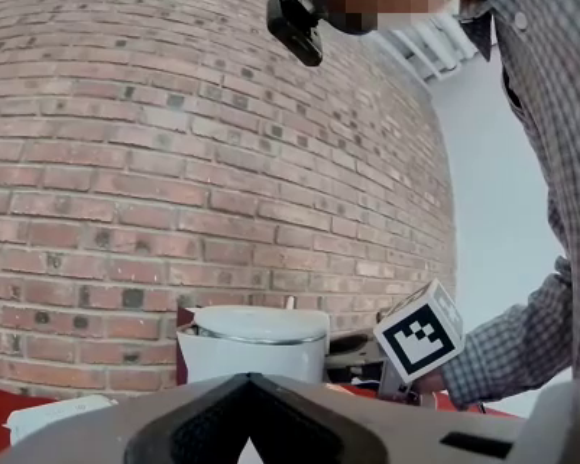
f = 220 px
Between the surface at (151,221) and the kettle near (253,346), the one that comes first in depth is the kettle near (253,346).
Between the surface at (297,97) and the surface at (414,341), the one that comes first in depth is the surface at (414,341).
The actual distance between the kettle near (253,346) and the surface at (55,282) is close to 43.1 centimeters.
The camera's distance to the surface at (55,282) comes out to 26.1 centimeters.
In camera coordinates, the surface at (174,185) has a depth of 42.9 centimeters.
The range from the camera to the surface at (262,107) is 59.6 centimeters.
